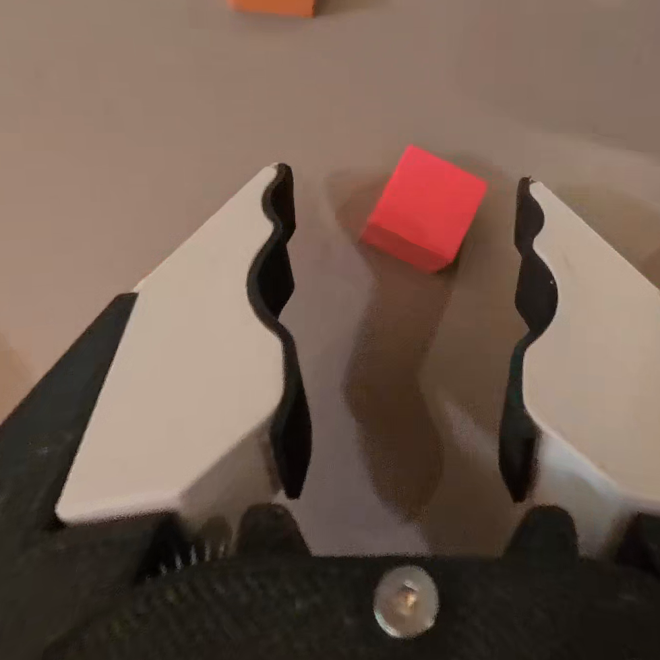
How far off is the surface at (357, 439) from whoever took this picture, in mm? It's 164mm away.
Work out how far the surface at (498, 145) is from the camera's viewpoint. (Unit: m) That's 0.167m.
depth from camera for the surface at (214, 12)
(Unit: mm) Close to 165mm.
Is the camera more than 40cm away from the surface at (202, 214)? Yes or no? No.
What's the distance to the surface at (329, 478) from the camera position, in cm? About 16.4cm from the camera.
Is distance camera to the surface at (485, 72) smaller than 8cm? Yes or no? No.
